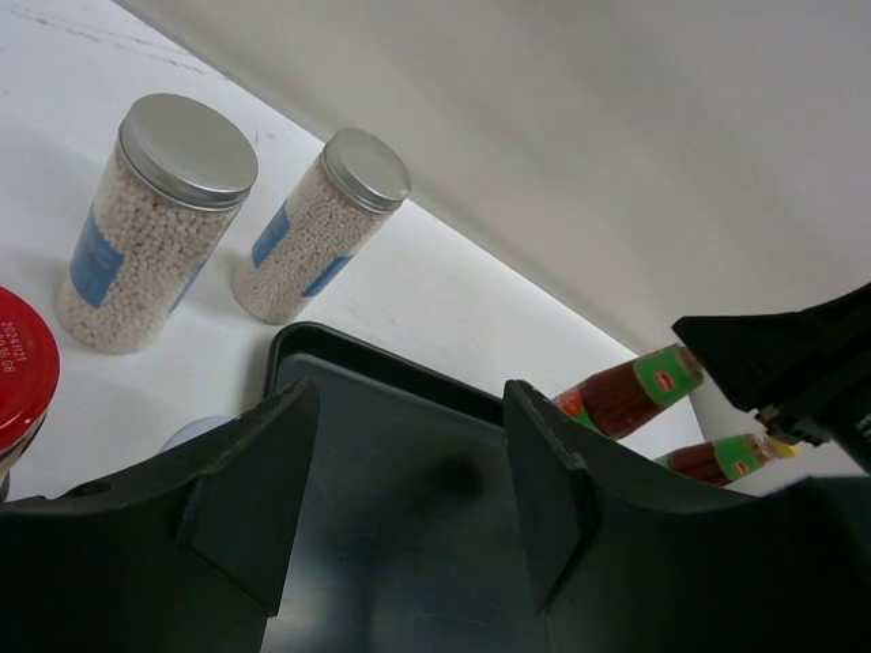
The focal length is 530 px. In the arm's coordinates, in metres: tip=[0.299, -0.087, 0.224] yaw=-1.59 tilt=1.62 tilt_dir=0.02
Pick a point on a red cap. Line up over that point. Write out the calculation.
Red cap: at (29, 347)
Going straight down, the gripper lands at: (149, 582)
Error right in the image ≈ -0.089 m
Error up in the image ≈ 0.018 m
Image right, in the arm's axes = (cos(yaw), sin(yaw)) = (cos(-1.59), sin(-1.59)) = (-0.019, -1.000)
Image up, in the arm's axes = (-sin(yaw), cos(yaw)) = (1.000, -0.019)
Move = error right × image right + error up × image up = -0.089 × (-0.019, -1.000) + 0.018 × (1.000, -0.019) = (0.020, 0.089) m
Target = tip + move = (0.299, -0.087) + (0.020, 0.089) = (0.319, 0.002) m
Length of the move = √(0.020² + 0.089²) = 0.091 m
Lined up already (within 0.02 m)? 0.091 ≥ 0.02, so no
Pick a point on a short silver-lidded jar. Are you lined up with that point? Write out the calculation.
Short silver-lidded jar: at (180, 173)
Going straight down, the gripper lands at: (149, 582)
Error right in the image ≈ -0.078 m (as if seen from straight overhead; perspective puts the point's pixel right of the landing spot)
Error up in the image ≈ 0.113 m
Image right, in the arm's axes = (cos(yaw), sin(yaw)) = (cos(-1.59), sin(-1.59)) = (-0.019, -1.000)
Image up, in the arm's axes = (-sin(yaw), cos(yaw)) = (1.000, -0.019)
Move = error right × image right + error up × image up = -0.078 × (-0.019, -1.000) + 0.113 × (1.000, -0.019) = (0.114, 0.076) m
Target = tip + move = (0.299, -0.087) + (0.114, 0.076) = (0.413, -0.011) m
Length of the move = √(0.114² + 0.076²) = 0.137 m
Lined up (within 0.02 m)? 0.137 ≥ 0.02, so no
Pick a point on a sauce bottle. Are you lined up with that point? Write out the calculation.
Sauce bottle: at (621, 397)
Going straight down, the gripper lands at: (149, 582)
Error right in the image ≈ 0.212 m
Error up in the image ≈ 0.119 m
Image right, in the arm's axes = (cos(yaw), sin(yaw)) = (cos(-1.59), sin(-1.59)) = (-0.019, -1.000)
Image up, in the arm's axes = (-sin(yaw), cos(yaw)) = (1.000, -0.019)
Move = error right × image right + error up × image up = 0.212 × (-0.019, -1.000) + 0.119 × (1.000, -0.019) = (0.115, -0.214) m
Target = tip + move = (0.299, -0.087) + (0.115, -0.214) = (0.414, -0.301) m
Length of the move = √(0.115² + (-0.214)²) = 0.243 m
Lined up (within 0.02 m)? 0.243 ≥ 0.02, so no
